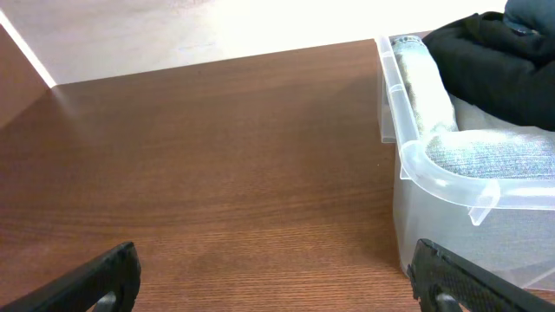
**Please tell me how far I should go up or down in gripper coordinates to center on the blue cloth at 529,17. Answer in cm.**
up: 7.4 cm

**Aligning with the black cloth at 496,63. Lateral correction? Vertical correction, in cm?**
right: 16.7 cm, then up: 4.2 cm

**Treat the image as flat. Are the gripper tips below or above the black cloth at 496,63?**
below

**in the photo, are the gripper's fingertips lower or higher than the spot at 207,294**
higher

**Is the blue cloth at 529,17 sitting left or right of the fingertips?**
right

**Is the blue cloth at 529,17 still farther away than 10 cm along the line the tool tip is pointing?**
yep

